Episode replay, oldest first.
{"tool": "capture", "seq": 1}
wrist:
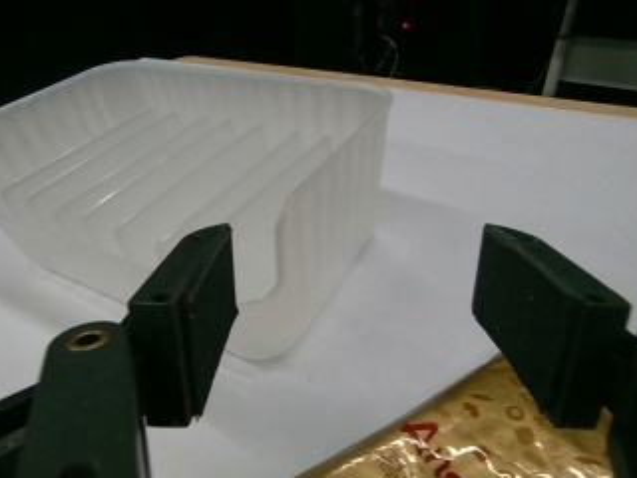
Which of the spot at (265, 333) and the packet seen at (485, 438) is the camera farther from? The spot at (265, 333).
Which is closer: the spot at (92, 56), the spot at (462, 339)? The spot at (462, 339).
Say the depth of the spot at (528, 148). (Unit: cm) 35.1 cm.
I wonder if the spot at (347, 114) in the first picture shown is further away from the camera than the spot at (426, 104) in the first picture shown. No.
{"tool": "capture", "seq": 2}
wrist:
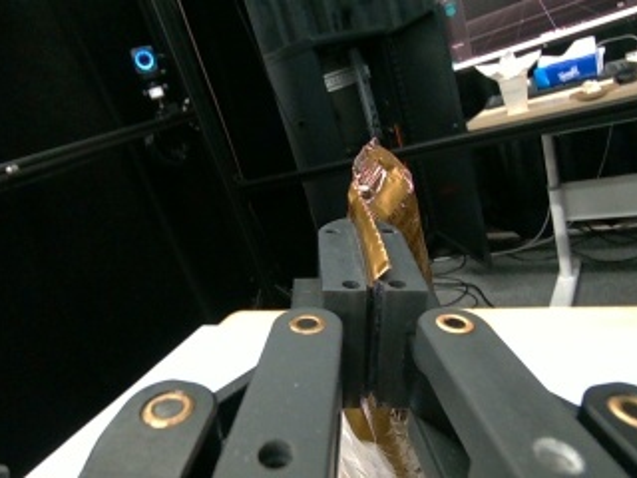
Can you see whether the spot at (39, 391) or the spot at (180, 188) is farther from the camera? The spot at (180, 188).
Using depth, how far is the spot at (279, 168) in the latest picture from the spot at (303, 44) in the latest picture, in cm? 44.5 cm.
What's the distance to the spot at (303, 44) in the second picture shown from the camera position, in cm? 153.8 cm.
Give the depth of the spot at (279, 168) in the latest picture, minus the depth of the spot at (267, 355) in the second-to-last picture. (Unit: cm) 138.4 cm.
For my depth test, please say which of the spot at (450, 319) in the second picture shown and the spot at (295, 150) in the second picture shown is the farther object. The spot at (295, 150) in the second picture shown.
